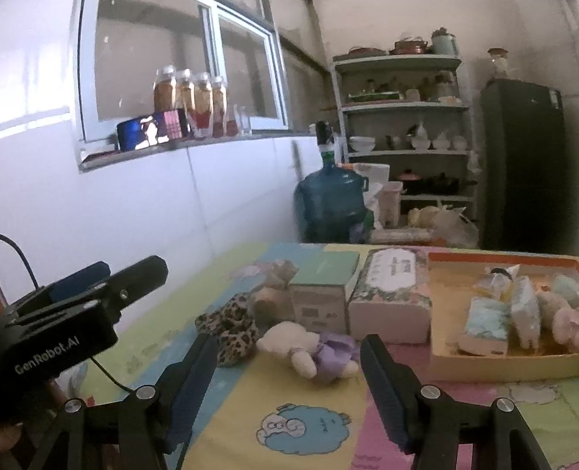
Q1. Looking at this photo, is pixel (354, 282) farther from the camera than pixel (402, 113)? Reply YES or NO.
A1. NO.

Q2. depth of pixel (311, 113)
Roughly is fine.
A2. About 180 centimetres from the camera.

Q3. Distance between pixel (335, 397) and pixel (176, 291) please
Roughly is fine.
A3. My estimate is 37 centimetres.

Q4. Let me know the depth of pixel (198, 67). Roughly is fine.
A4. It's 70 centimetres away.

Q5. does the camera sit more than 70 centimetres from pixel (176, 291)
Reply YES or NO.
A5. NO.

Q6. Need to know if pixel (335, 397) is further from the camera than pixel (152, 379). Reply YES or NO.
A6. NO.

